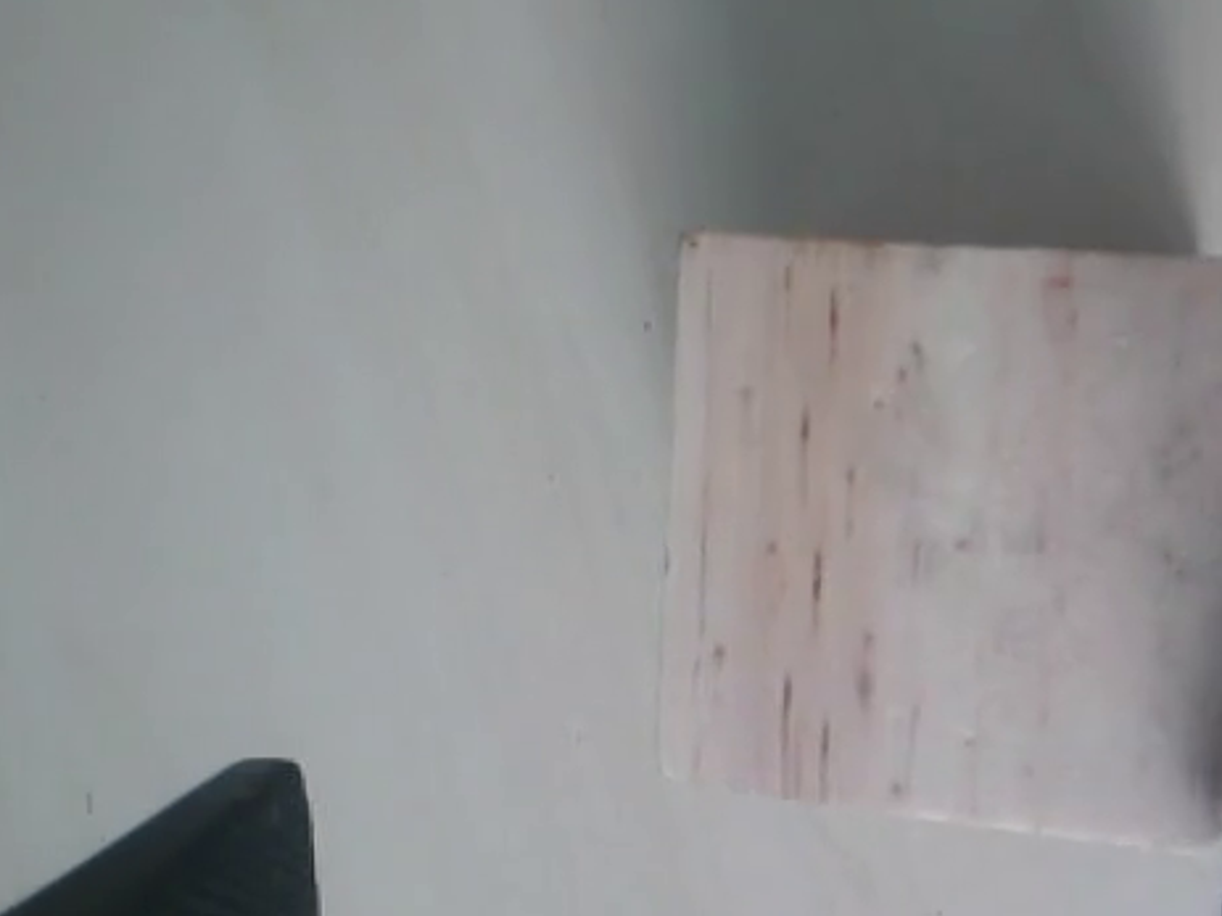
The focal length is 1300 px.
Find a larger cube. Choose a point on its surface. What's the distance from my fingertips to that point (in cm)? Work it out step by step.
Where the fingertips would meet: pixel (763, 842), depth ≈ 12.0 cm
Larger cube: pixel (972, 534), depth ≈ 13.2 cm
Ahead = object depth − fingertip depth = 13.2 − 12.0 = 1.2 cm
Right of the fingertips ≈ 2.1 cm
Down from the fingertips ≈ -2.8 cm
Straight-line distance = √(ahead² + right² + down²) = √(1.2² + 2.1² + (-2.8)²) = 3.7 cm
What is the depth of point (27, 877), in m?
0.239
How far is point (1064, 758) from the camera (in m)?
0.133
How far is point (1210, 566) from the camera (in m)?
0.128
